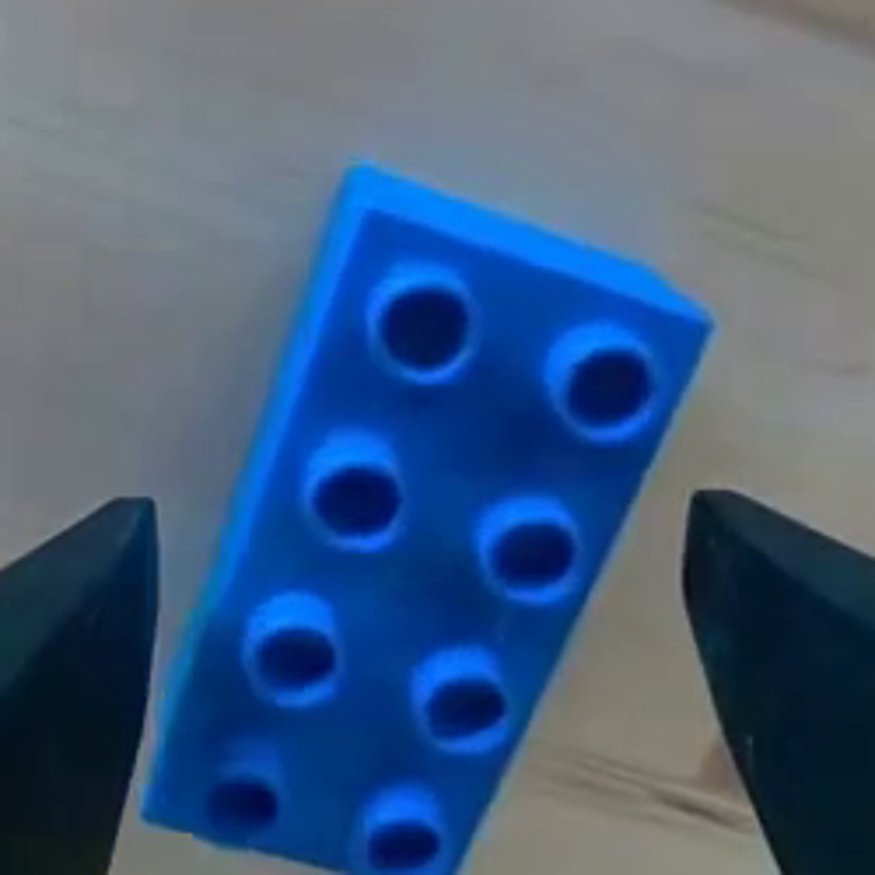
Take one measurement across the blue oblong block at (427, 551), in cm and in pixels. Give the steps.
True span ~ 3.2 cm
Edges: (240, 486), (580, 605)
Apparent span = sqrt((580 - 240)**2 + (605 - 486)**2) = 360 px
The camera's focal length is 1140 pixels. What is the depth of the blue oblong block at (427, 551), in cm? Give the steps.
Depth = focal length * true span / apparent span = 1140 * 3.2 / 360 = 10.1 cm
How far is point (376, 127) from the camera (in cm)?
10.8
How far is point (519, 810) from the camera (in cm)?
13.1
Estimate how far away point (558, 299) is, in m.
0.091
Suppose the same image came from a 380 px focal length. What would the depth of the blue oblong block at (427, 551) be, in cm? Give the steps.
Depth = focal length * true span / apparent span = 380 * 3.2 / 360 = 3.4 cm
